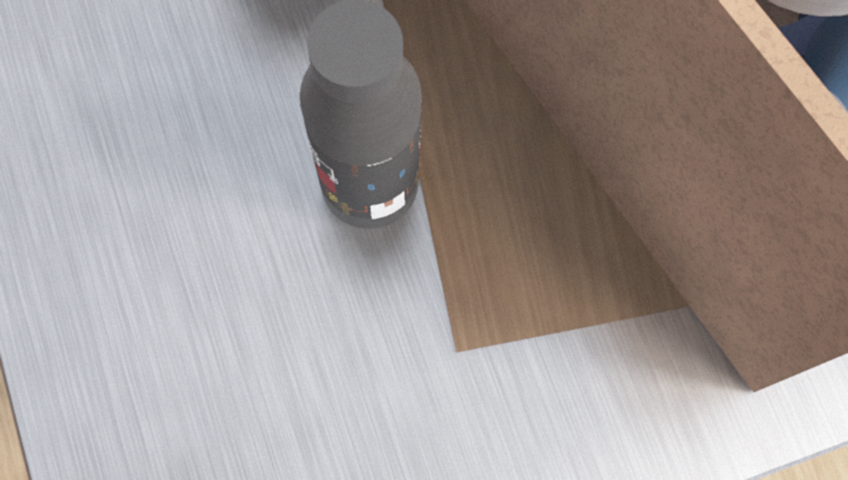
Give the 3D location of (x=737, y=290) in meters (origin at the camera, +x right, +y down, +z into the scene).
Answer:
(0.116, 0.019, 0.391)

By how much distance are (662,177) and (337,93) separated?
0.134 metres

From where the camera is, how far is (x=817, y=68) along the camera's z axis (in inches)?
15.03

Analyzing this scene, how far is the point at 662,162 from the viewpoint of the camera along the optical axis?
1.269ft

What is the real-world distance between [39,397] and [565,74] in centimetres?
25.1

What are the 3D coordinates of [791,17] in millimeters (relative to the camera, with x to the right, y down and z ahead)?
(167, -101, 477)

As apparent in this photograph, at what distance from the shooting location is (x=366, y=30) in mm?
330

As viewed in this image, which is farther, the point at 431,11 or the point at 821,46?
the point at 431,11

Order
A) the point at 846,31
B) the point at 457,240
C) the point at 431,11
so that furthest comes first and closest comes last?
the point at 431,11 → the point at 457,240 → the point at 846,31

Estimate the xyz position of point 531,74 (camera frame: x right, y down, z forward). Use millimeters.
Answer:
(47, -72, 458)

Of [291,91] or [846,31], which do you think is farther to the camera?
[291,91]

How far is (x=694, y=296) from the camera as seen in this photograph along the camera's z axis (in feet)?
1.419

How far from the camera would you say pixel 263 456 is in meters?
0.425

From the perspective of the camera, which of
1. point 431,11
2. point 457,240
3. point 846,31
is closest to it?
point 846,31

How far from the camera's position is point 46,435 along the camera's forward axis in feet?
1.398

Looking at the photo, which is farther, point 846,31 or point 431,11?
point 431,11

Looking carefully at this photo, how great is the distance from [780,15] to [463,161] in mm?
161

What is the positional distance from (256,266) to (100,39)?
0.129 meters

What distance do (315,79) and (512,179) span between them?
0.466ft

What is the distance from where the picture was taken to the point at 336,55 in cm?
32.8

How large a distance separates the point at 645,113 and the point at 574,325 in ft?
0.342

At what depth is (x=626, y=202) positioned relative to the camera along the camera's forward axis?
1.450 feet

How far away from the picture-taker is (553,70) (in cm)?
43.2
